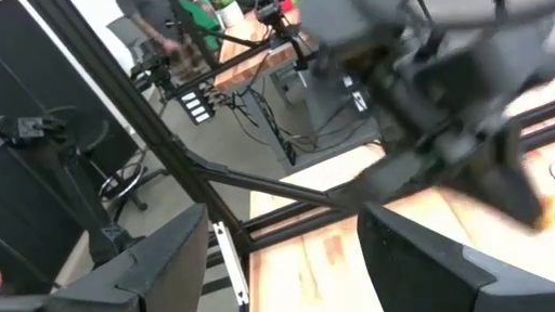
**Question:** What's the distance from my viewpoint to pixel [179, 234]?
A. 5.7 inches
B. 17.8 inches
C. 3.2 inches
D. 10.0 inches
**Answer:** C

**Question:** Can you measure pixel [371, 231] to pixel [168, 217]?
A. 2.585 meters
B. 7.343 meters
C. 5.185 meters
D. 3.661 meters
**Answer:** A

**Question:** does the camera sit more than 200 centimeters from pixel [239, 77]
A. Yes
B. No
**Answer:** B

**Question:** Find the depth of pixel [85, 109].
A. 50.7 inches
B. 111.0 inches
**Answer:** B

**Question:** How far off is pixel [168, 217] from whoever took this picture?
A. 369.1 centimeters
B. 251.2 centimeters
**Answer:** B

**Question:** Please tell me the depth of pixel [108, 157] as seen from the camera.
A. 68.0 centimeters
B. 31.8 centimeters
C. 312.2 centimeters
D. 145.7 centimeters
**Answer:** C

